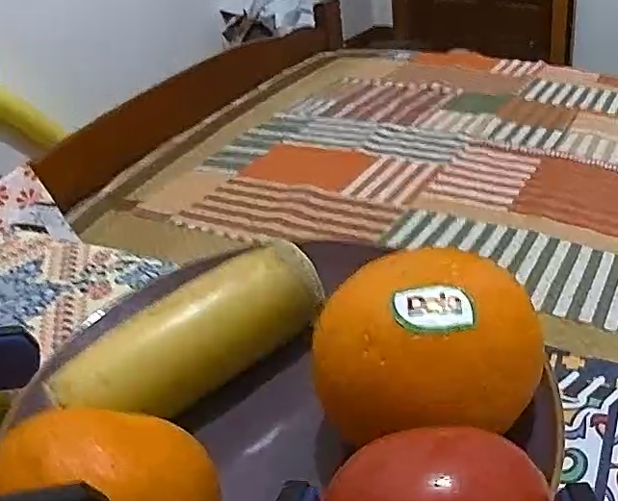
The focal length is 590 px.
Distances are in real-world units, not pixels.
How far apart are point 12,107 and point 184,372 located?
4.443ft

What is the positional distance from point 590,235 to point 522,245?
0.272 ft

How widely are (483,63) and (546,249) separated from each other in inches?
27.54

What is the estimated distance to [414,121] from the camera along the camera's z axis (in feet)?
3.05

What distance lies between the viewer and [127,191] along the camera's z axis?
889mm

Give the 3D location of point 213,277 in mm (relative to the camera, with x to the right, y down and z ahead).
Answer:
(-35, 9, 215)

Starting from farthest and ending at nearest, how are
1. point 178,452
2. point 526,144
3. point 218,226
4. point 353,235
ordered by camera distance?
point 526,144, point 218,226, point 353,235, point 178,452

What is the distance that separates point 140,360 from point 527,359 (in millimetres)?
122

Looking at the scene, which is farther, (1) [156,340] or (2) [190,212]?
(2) [190,212]

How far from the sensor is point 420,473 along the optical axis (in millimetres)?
98

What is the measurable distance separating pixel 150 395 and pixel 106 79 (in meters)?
1.59

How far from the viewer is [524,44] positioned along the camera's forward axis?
2.47 meters

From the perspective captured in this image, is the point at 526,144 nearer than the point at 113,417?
No

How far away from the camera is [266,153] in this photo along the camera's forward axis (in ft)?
2.98

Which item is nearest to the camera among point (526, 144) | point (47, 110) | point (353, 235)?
point (353, 235)

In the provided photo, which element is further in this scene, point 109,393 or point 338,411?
point 109,393

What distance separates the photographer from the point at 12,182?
2.451 ft

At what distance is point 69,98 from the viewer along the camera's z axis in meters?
1.49

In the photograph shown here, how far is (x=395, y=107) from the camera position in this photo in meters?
1.00

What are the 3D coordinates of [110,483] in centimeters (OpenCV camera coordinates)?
(-4.6, 4.9, 12.1)

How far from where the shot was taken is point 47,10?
4.447 ft

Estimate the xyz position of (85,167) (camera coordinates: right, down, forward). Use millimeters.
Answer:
(-340, -133, 855)

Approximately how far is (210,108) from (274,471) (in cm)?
97.2
